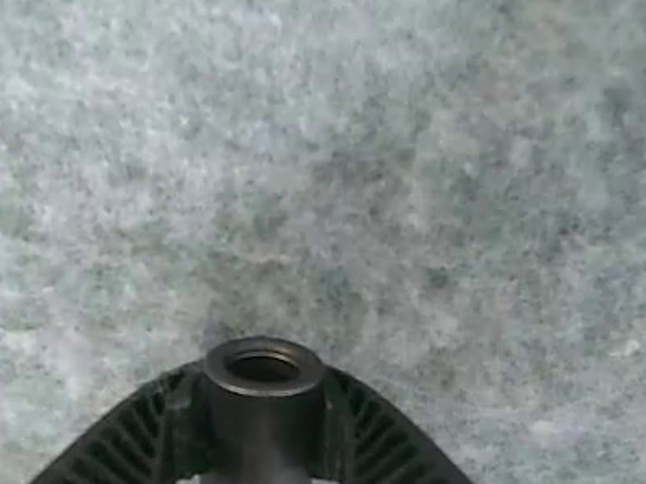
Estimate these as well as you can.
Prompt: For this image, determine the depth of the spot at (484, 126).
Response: 119 millimeters.

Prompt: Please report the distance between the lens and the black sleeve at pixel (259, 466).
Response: 110 millimeters.

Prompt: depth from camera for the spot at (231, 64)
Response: 115 millimeters.

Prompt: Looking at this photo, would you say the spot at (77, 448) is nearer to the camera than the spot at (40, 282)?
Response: Yes.

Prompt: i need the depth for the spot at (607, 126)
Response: 119 millimeters.

